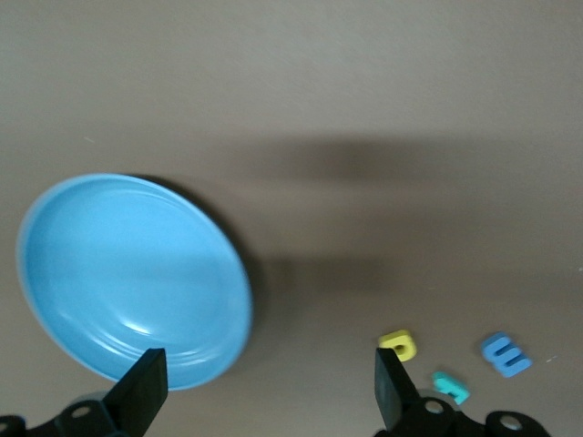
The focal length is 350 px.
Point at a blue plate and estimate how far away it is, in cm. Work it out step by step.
Location: (132, 273)
Opposite edges: (45, 193), (223, 371)
Apparent size = √((223 − 45)² + (371 − 193)²) = 252 px
True size ≈ 19.8 cm
Depth = focal length × true size ÷ apparent size = 350 × 19.8 ÷ 252 = 27.5 cm
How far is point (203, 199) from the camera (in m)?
0.277
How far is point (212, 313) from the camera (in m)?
0.304
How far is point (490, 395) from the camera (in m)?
0.302
